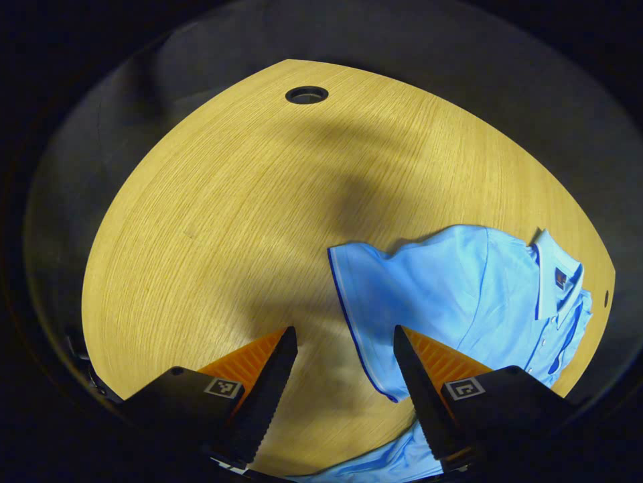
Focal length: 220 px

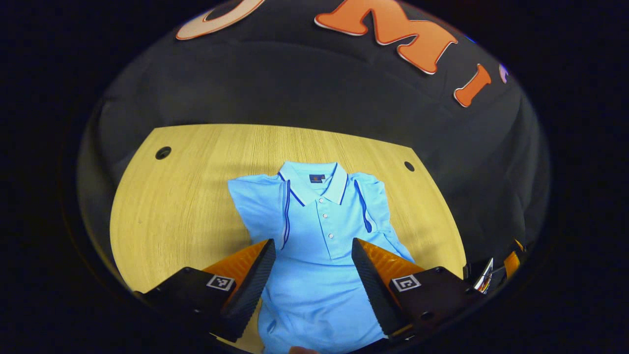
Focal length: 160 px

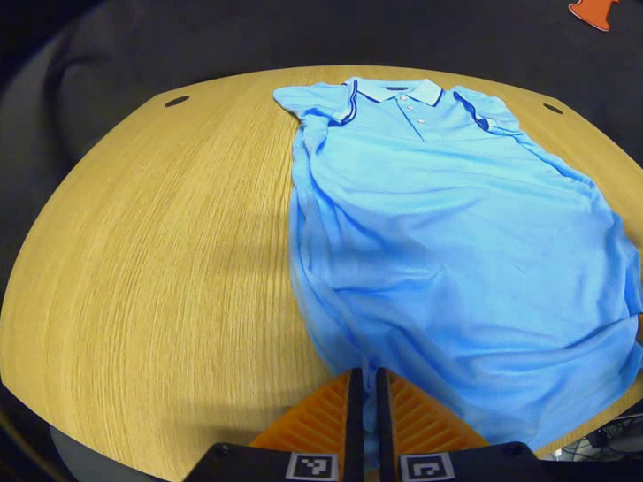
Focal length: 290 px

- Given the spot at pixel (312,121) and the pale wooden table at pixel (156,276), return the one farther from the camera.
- The spot at pixel (312,121)
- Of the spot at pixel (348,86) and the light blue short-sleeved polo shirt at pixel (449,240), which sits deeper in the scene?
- The spot at pixel (348,86)
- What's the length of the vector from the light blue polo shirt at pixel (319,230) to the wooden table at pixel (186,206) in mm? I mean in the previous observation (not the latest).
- 284mm
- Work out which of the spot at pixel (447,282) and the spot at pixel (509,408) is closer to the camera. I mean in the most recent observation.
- The spot at pixel (509,408)
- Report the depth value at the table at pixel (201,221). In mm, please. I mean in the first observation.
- 163mm
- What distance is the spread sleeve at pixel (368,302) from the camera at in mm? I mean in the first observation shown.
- 145mm
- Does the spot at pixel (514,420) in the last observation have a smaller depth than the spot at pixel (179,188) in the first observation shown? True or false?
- True
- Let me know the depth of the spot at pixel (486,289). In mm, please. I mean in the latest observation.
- 159mm
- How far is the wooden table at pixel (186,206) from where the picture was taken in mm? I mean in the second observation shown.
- 243mm
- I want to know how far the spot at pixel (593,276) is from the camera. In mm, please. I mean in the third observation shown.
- 148mm
